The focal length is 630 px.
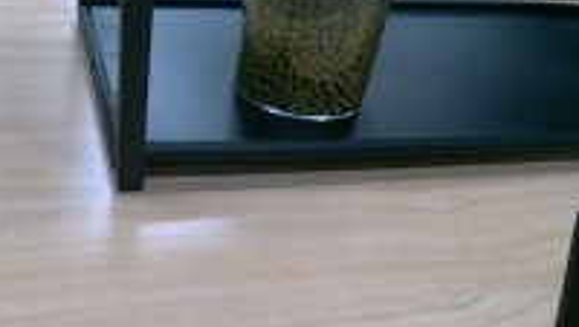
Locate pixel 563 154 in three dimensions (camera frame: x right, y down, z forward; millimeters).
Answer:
(126, -3, 319)

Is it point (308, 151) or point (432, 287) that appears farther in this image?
point (308, 151)

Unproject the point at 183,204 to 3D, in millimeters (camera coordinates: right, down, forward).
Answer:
(-40, 15, 234)

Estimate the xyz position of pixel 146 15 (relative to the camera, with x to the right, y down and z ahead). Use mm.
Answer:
(-47, -48, 201)

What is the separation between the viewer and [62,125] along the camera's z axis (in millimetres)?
269

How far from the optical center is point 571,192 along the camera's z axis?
11.47 inches

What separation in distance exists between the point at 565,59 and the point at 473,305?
0.847ft

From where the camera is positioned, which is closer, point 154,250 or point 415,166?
point 154,250

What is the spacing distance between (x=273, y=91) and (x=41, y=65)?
13.1cm

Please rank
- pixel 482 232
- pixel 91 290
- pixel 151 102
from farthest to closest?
pixel 151 102 → pixel 482 232 → pixel 91 290

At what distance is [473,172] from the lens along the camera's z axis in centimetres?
29.2

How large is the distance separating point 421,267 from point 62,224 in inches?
4.94

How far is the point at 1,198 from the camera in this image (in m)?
0.216

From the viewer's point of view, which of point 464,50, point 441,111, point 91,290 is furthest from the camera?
point 464,50

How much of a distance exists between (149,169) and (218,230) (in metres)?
0.046

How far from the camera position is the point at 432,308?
0.207m

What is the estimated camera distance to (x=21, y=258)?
0.626 ft

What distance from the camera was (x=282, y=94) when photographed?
287 mm

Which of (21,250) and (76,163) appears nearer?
(21,250)

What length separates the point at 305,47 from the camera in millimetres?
276

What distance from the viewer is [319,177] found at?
26.7cm

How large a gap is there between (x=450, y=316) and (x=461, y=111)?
14.6 cm

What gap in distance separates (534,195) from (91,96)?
0.670 feet
